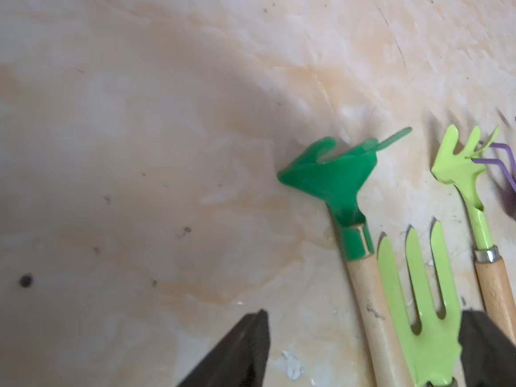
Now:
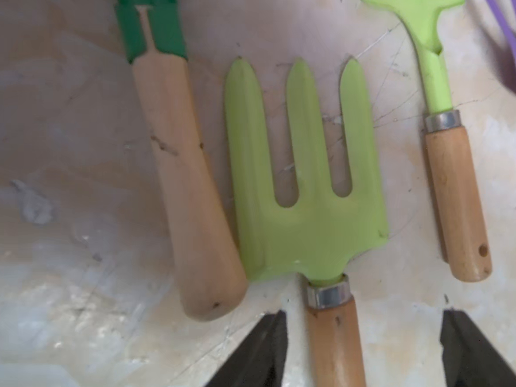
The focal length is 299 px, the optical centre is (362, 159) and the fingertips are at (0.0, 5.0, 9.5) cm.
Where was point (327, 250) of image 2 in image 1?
[440, 362]
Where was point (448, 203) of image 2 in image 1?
[498, 311]
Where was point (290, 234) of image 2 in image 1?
[420, 354]
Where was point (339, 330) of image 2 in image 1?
out of view
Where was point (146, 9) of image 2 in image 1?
[361, 227]
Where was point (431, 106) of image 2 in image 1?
[479, 244]
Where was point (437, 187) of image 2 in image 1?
[488, 299]
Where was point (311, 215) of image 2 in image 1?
[429, 337]
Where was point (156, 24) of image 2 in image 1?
[366, 236]
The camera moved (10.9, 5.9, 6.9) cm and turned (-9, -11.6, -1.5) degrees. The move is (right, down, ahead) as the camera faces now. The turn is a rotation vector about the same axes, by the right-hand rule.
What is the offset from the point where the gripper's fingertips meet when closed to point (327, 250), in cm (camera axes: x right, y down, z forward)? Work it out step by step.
Same point in image 1: (440, 362)
Lens distortion: small
Corrected for the turn = (440, 362) rotated by (9, 11.6, 1.5) degrees = (494, 313)
Shift in x = 494 − 327 = 167 px
Pixels from centre = 494 − 362 = 132 px
Depth = (focal length × move right − pixels from centre × move ahead) ÷ shift = (299 × 10.9 − 132 × 6.9) ÷ 167 = (3259.1 − 910.8) ÷ 167 = 2348.3 ÷ 167 = 14.1 cm
Right of the camera ≈ -1.7 cm
Down from the camera ≈ 4.1 cm
From the fingertips = (right, down, depth) − fingertips = (-1.7, 4.1, 14.1) − (0.0, 5.0, 9.5) = (-1.7, -0.9, 4.6) cm
Between the fingers? no
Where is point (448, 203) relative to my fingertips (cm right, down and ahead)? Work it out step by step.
Same point in image 1: (498, 311)
Lens distortion: small
Corrected for the turn = (498, 311) rotated by (9, 11.6, 1.5) degrees = (563, 274)
Shift in x = 563 − 448 = 115 px
Pixels from centre = 563 − 362 = 201 px
Depth = (focal length × move right − pixels from centre × move ahead) ÷ shift = (299 × 10.9 − 201 × 6.9) ÷ 115 = (3259.1 − 1386.9) ÷ 115 = 1872.2 ÷ 115 = 16.3 cm
Right of the camera ≈ 4.7 cm
Down from the camera ≈ 2.2 cm
From the fingertips = (right, down, depth) − fingertips = (4.7, 2.2, 16.3) − (0.0, 5.0, 9.5) = (4.7, -2.8, 6.8) cm
Between the fingers? no
